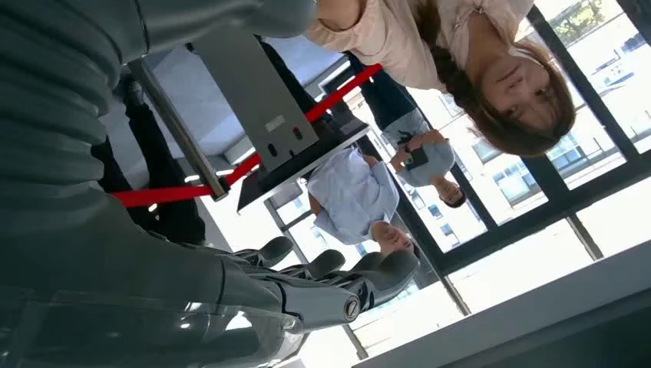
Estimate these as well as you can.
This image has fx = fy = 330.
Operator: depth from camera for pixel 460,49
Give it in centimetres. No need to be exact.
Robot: 76 cm.
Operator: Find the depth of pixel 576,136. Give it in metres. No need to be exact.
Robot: 2.87 m.
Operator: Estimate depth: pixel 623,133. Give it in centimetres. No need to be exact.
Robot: 270 cm.
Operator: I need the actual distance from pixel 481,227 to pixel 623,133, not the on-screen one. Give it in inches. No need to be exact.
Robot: 53 in.
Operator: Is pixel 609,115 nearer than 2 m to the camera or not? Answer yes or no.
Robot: No.
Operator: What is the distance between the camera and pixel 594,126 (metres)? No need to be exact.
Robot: 2.81 m.
